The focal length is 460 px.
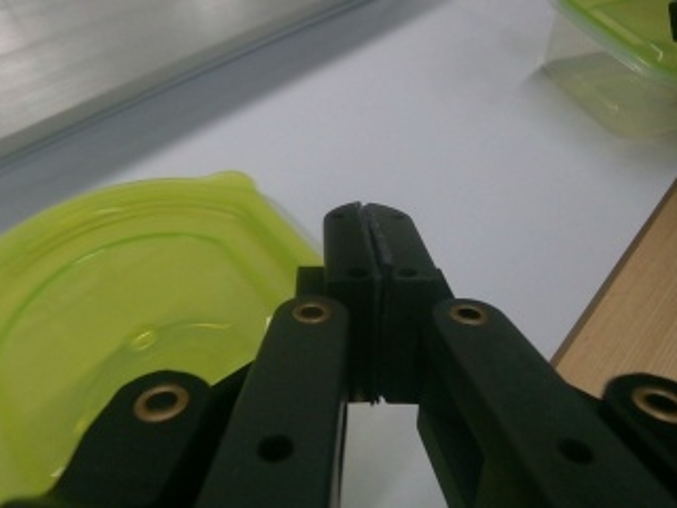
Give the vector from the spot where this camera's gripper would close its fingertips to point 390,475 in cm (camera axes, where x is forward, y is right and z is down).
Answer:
(4.8, 1.0, 7.5)

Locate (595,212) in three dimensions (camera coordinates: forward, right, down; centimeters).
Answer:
(24.8, 13.9, -2.2)

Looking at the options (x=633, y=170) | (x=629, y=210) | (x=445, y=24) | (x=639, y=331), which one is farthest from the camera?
(x=445, y=24)

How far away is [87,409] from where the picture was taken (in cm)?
15.2

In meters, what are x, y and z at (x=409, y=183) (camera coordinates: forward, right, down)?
(0.247, 0.038, -0.038)

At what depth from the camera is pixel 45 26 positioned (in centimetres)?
27.4

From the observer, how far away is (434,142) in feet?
0.880

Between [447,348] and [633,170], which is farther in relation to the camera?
[633,170]

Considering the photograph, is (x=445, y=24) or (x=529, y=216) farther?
(x=445, y=24)

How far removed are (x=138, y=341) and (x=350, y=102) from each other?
187 millimetres

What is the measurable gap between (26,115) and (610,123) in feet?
1.106

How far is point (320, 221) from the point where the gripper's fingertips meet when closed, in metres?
0.116

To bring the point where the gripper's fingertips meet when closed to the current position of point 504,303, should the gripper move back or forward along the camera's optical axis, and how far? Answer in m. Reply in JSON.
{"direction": "forward", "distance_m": 0.096}

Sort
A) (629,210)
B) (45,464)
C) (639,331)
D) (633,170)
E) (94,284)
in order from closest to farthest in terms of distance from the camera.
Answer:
(45,464) → (94,284) → (639,331) → (629,210) → (633,170)

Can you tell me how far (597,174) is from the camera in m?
0.266

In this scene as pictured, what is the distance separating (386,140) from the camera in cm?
26.5

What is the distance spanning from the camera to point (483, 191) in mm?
249

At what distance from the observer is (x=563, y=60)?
1.027ft

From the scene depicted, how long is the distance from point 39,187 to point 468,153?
0.226 m

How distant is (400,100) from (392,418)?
197 millimetres

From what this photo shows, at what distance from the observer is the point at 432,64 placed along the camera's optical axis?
31.6cm

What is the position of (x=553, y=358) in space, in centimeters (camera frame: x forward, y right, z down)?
(19.7, 9.2, 4.5)

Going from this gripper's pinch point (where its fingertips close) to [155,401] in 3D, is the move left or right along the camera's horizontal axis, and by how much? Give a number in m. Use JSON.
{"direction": "left", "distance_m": 0.034}

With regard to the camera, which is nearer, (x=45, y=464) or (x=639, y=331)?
(x=45, y=464)

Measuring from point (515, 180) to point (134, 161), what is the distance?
8.05 inches

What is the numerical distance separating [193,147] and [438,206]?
0.134 meters

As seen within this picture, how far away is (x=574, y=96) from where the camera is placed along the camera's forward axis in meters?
0.308
